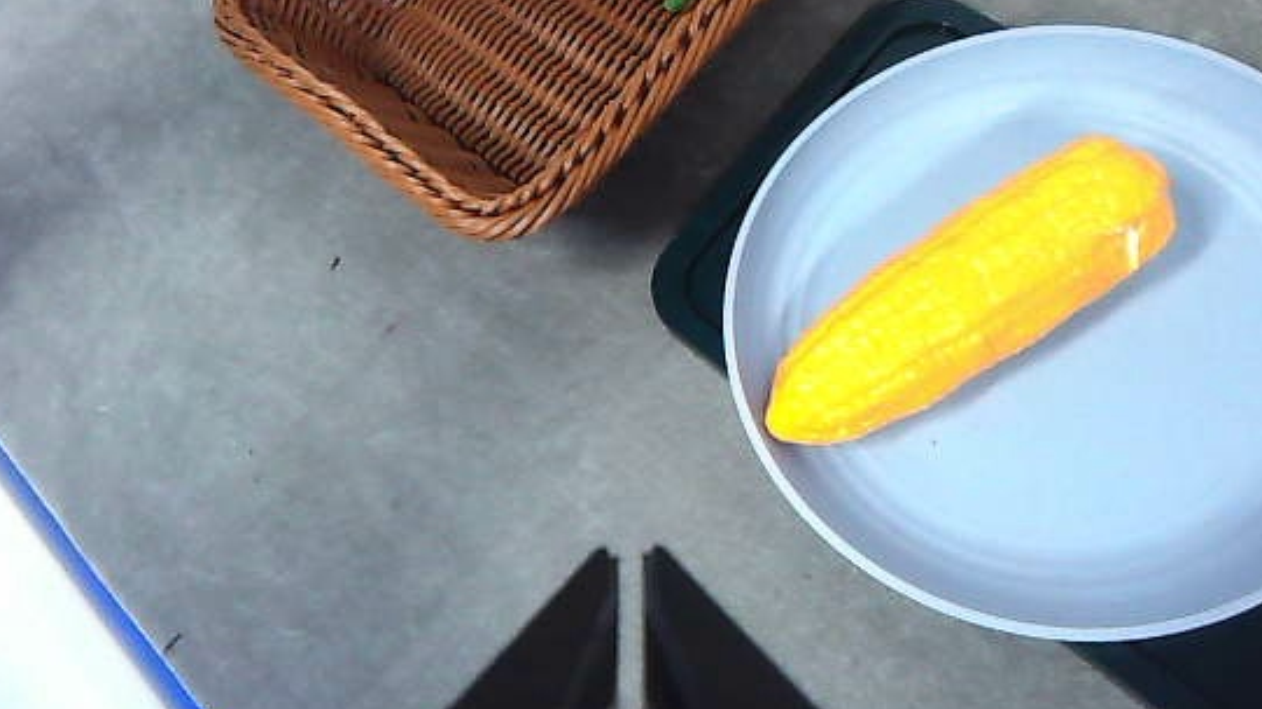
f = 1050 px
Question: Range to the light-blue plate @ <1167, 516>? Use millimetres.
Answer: 309

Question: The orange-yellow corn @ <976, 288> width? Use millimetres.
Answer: 43

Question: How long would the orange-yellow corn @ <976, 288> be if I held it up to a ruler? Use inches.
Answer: 5.5

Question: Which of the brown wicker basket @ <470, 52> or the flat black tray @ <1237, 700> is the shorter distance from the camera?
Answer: flat black tray

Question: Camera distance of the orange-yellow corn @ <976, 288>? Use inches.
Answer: 12.0

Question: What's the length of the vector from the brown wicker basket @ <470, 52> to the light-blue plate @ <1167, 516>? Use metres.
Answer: 0.309

